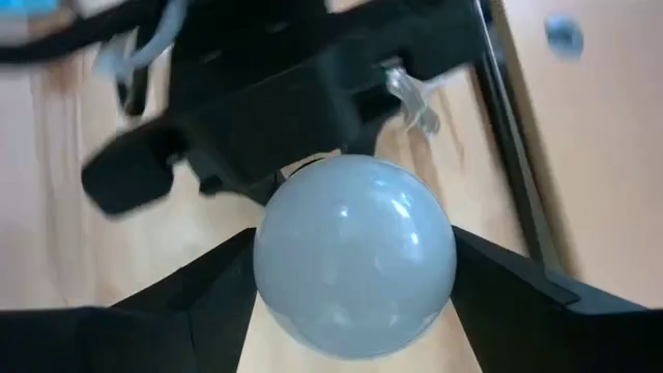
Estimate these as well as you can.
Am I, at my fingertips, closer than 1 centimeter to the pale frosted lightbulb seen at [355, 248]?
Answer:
Nope.
